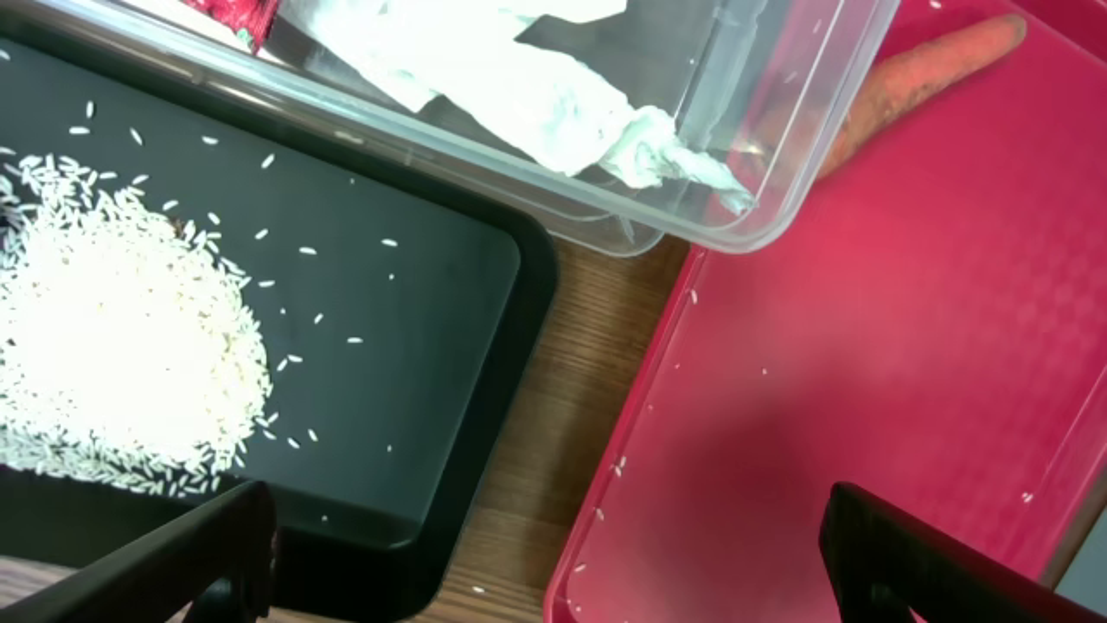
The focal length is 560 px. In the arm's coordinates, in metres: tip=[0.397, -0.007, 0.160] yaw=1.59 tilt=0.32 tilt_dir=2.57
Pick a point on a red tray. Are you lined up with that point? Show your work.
Red tray: pixel (877, 355)
Spot straight below the gripper: (486, 319)
Error right in the picture ≈ 0.210 m
Error up in the picture ≈ -0.026 m
Picture right, in the arm's axes = (cos(yaw), sin(yaw)) = (cos(1.59), sin(1.59)) = (-0.019, 1.000)
Picture up, in the arm's axes = (-sin(yaw), cos(yaw)) = (-1.000, -0.019)
Move = error right × picture right + error up × picture up = 0.210 × (-0.019, 1.000) + (-0.026) × (-1.000, -0.019) = (0.022, 0.210) m
Target = tip + move = (0.397, -0.007) + (0.022, 0.210) = (0.419, 0.203) m
Length of the move = √(0.022² + 0.210²) = 0.211 m
Lined up (within 0.02 m)? 0.211 ≥ 0.02, so no
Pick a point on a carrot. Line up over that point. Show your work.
Carrot: pixel (917, 75)
Spot straight below the gripper: (486, 319)
Error right in the picture ≈ 0.189 m
Error up in the picture ≈ 0.109 m
Picture right, in the arm's axes = (cos(yaw), sin(yaw)) = (cos(1.59), sin(1.59)) = (-0.019, 1.000)
Picture up, in the arm's axes = (-sin(yaw), cos(yaw)) = (-1.000, -0.019)
Move = error right × picture right + error up × picture up = 0.189 × (-0.019, 1.000) + 0.109 × (-1.000, -0.019) = (-0.113, 0.187) m
Target = tip + move = (0.397, -0.007) + (-0.113, 0.187) = (0.284, 0.180) m
Length of the move = √((-0.113)² + 0.187²) = 0.218 m
Lined up already (within 0.02 m)? 0.218 ≥ 0.02, so no
